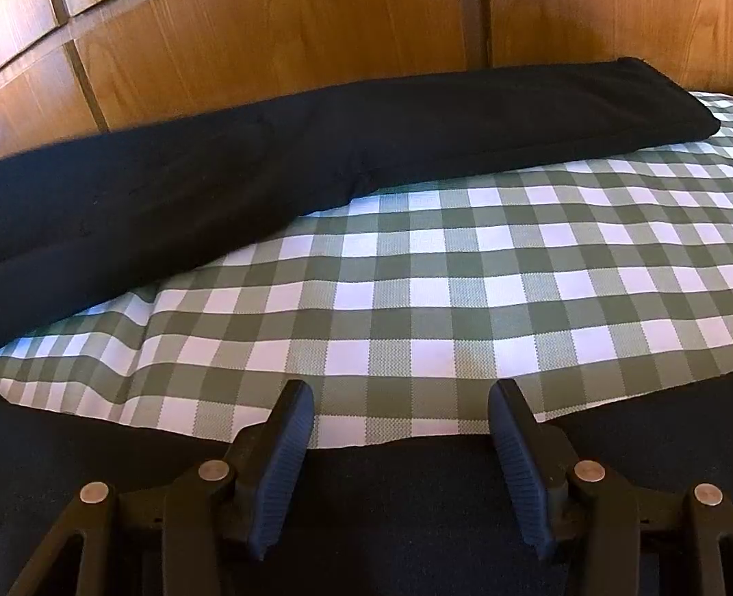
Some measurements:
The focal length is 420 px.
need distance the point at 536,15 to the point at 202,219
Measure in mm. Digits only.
307
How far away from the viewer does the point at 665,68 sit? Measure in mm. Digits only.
284
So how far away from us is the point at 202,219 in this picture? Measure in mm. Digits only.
202
